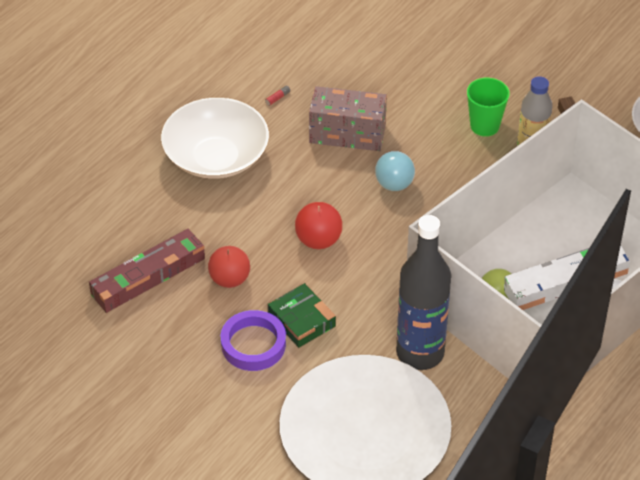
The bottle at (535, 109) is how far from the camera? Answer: 295 centimeters
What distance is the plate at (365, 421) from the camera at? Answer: 268 centimeters
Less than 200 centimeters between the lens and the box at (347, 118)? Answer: no
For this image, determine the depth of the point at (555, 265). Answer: 276 centimeters
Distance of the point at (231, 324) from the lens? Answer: 278 centimeters
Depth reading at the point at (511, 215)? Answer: 295 centimeters
